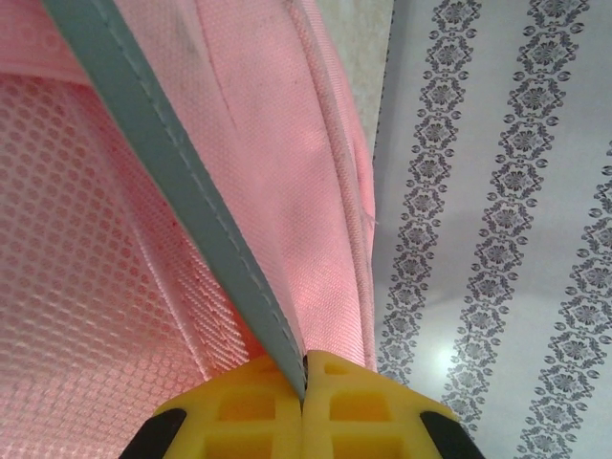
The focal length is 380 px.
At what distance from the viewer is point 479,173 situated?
23.45 inches

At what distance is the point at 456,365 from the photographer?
26.54 inches

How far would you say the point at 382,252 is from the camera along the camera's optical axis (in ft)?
2.332

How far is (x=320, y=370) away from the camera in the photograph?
79 mm

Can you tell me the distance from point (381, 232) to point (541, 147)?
28.6 centimetres

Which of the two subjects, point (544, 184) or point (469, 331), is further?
point (469, 331)

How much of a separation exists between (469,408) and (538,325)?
206 mm

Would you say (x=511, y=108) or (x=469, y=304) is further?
(x=469, y=304)

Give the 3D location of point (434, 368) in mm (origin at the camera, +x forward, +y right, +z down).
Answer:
(699, 252, 254)

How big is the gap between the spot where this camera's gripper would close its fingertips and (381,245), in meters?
0.634

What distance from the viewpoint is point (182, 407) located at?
0.065 metres

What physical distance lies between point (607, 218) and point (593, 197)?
34 mm

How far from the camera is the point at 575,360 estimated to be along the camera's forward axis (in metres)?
0.569

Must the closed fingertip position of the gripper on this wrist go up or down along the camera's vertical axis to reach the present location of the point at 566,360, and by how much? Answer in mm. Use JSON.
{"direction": "down", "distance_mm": 163}

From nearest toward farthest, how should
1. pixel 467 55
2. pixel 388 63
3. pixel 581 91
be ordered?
pixel 581 91
pixel 467 55
pixel 388 63

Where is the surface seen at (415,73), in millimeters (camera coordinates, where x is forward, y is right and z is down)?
(618, 191, -263)

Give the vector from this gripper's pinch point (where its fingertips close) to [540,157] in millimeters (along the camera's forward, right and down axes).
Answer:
(452, 352, -145)

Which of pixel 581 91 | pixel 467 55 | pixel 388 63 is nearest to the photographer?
pixel 581 91

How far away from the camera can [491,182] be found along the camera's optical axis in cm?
58.9

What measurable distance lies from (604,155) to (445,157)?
0.209 metres

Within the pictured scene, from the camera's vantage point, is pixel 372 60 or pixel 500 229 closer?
pixel 372 60

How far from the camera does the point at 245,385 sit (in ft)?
0.236

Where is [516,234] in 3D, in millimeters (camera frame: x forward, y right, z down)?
(582, 338, 3)

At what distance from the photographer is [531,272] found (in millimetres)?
580

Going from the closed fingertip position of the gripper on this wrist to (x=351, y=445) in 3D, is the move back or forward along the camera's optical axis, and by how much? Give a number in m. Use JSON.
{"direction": "back", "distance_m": 0.034}

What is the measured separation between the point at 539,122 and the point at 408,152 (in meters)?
0.195

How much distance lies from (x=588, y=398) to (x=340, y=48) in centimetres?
62.8
